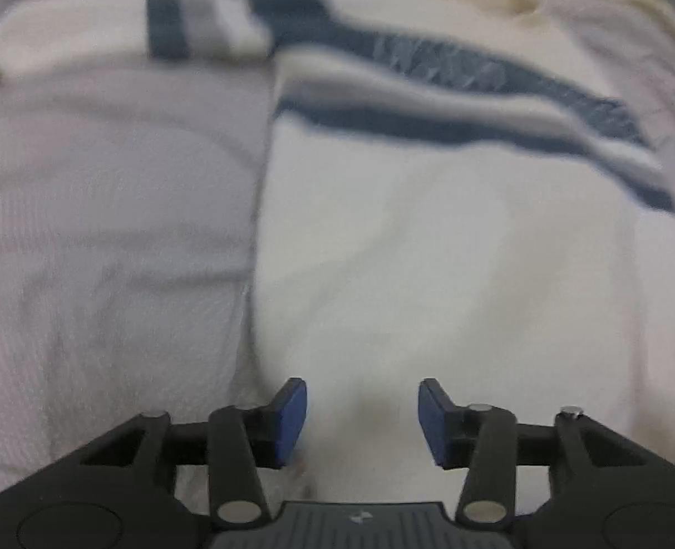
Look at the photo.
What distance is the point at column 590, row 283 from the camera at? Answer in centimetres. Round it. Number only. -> 29
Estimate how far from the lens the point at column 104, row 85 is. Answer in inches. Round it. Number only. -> 12
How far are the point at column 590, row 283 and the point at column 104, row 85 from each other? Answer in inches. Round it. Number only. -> 17
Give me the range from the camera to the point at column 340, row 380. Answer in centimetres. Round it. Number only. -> 23
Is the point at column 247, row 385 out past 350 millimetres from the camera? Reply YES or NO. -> NO
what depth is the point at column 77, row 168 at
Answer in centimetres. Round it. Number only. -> 27
